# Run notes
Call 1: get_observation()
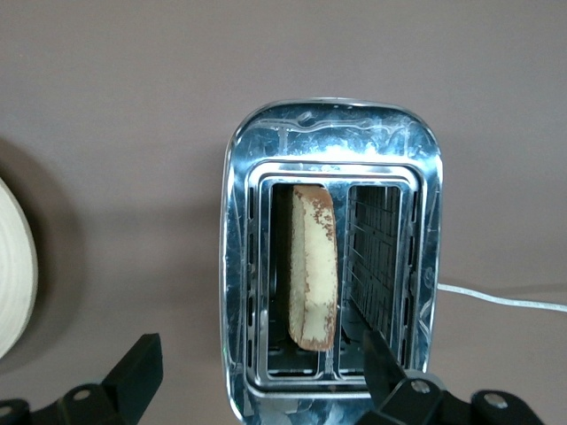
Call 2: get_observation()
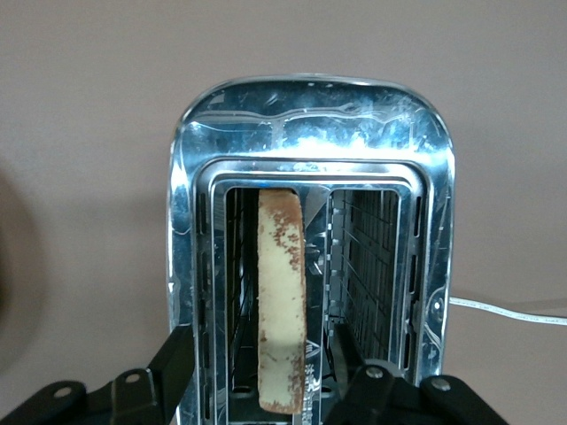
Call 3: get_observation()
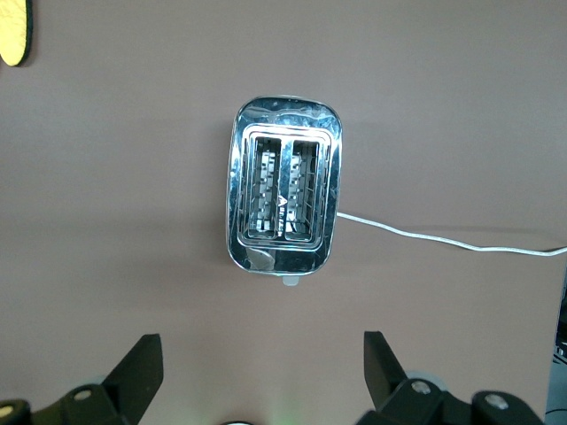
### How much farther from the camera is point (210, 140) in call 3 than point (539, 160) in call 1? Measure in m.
0.216 m

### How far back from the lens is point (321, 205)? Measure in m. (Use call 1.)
0.199 m

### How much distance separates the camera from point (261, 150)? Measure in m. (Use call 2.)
0.169 m

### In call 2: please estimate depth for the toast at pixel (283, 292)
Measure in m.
0.135 m

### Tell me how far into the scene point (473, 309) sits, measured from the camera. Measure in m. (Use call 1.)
0.435 m

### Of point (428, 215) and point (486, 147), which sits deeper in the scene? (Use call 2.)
point (486, 147)

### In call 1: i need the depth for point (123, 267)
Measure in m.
0.407 m

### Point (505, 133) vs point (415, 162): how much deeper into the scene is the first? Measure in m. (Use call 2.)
0.175 m

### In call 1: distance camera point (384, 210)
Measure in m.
0.269 m

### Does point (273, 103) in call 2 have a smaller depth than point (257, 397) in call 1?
yes

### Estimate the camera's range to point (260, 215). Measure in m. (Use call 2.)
0.150 m

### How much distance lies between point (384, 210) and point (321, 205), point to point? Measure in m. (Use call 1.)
0.090 m

